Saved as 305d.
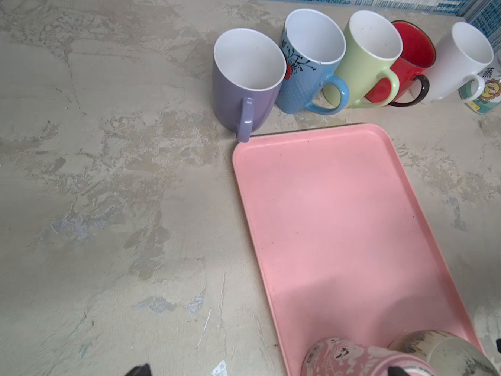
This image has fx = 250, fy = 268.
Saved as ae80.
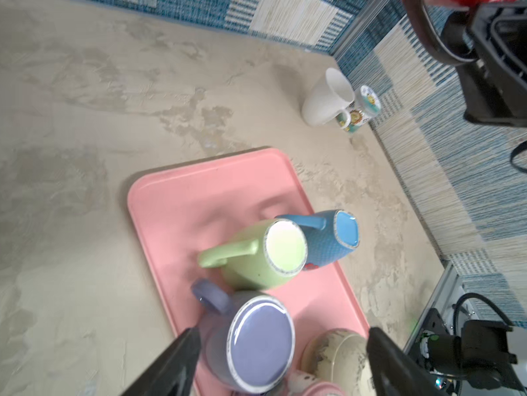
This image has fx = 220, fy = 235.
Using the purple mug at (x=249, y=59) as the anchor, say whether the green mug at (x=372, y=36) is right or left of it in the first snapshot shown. right
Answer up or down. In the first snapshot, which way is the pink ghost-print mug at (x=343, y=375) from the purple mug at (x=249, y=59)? down
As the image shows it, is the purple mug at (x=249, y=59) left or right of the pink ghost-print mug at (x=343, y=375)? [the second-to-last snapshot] left
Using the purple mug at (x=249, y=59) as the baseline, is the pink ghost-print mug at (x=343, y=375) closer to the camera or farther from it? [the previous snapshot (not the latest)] closer
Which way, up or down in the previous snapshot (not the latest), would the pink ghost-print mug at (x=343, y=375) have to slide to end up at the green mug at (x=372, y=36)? up
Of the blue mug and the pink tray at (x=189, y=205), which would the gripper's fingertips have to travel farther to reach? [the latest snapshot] pink tray
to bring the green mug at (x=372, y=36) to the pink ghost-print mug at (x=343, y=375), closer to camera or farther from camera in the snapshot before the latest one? closer
